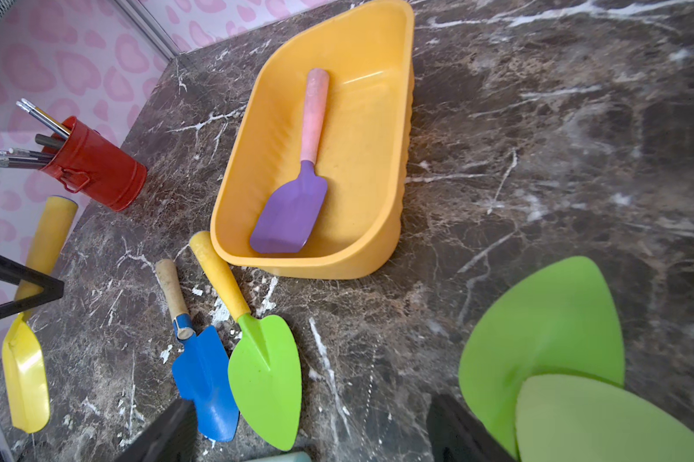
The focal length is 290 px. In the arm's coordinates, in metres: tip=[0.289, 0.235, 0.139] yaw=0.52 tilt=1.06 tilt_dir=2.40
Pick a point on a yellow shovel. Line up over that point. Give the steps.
Yellow shovel: pixel (27, 387)
Spot straight below the gripper: (400, 423)
Gap right in the picture ≈ -0.278 m
Gap up in the picture ≈ 0.023 m
Picture right, in the arm's axes = (cos(yaw), sin(yaw)) = (cos(0.52), sin(0.52)) = (0.868, 0.497)
Picture up, in the arm's axes = (-sin(yaw), cos(yaw)) = (-0.497, 0.868)
Move = gap right × picture right + gap up × picture up = -0.278 × (0.868, 0.497) + 0.023 × (-0.497, 0.868) = (-0.253, -0.118) m
Goal = tip + move = (0.289, 0.235) + (-0.253, -0.118) = (0.036, 0.117) m
Distance to move = √((-0.253)² + (-0.118)²) = 0.279 m
Lined up already (within 0.02 m)? 0.279 ≥ 0.02, so no
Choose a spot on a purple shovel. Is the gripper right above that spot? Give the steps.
Purple shovel: pixel (293, 206)
Spot straight below the gripper: (400, 423)
Gap right in the picture ≈ -0.070 m
Gap up in the picture ≈ 0.175 m
Picture right, in the arm's axes = (cos(yaw), sin(yaw)) = (cos(0.52), sin(0.52)) = (0.868, 0.497)
Picture up, in the arm's axes = (-sin(yaw), cos(yaw)) = (-0.497, 0.868)
Move = gap right × picture right + gap up × picture up = -0.070 × (0.868, 0.497) + 0.175 × (-0.497, 0.868) = (-0.148, 0.117) m
Goal = tip + move = (0.289, 0.235) + (-0.148, 0.117) = (0.141, 0.352) m
Distance to move = √((-0.148)² + 0.117²) = 0.189 m
Lined up (within 0.02 m)? 0.189 ≥ 0.02, so no
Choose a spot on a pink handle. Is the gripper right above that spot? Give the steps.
Pink handle: pixel (316, 79)
Spot straight below the gripper: (400, 423)
Gap right in the picture ≈ -0.030 m
Gap up in the picture ≈ 0.298 m
Picture right, in the arm's axes = (cos(yaw), sin(yaw)) = (cos(0.52), sin(0.52)) = (0.868, 0.497)
Picture up, in the arm's axes = (-sin(yaw), cos(yaw)) = (-0.497, 0.868)
Move = gap right × picture right + gap up × picture up = -0.030 × (0.868, 0.497) + 0.298 × (-0.497, 0.868) = (-0.174, 0.244) m
Goal = tip + move = (0.289, 0.235) + (-0.174, 0.244) = (0.115, 0.479) m
Distance to move = √((-0.174)² + 0.244²) = 0.300 m
Lined up (within 0.02 m)? 0.300 ≥ 0.02, so no
